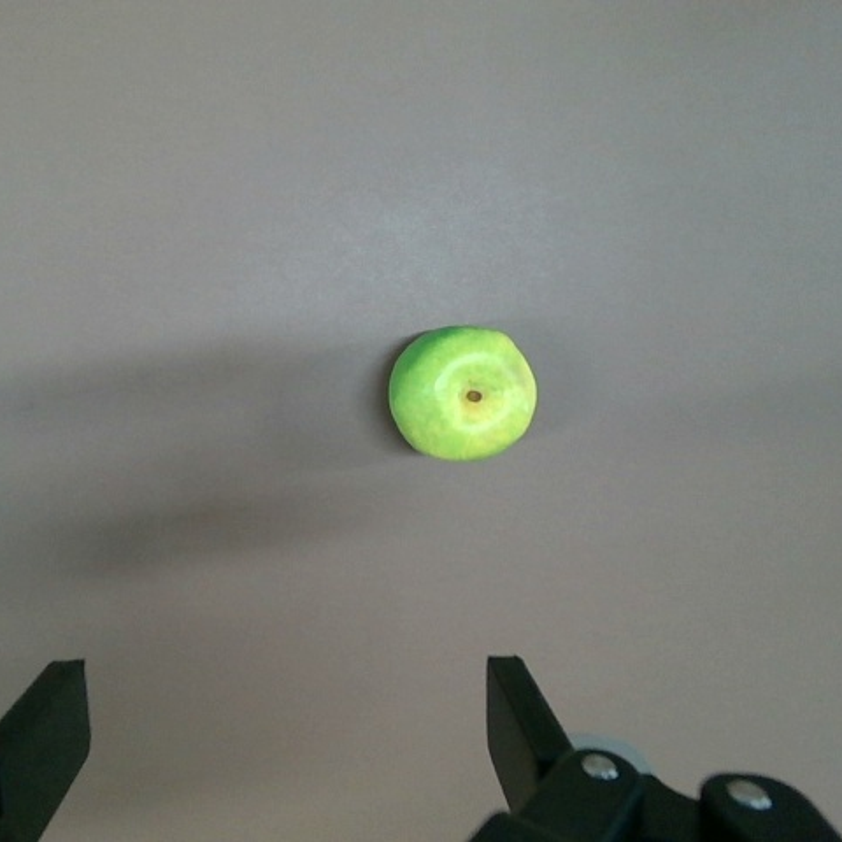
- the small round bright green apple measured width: 80 mm.
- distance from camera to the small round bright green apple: 371 mm.
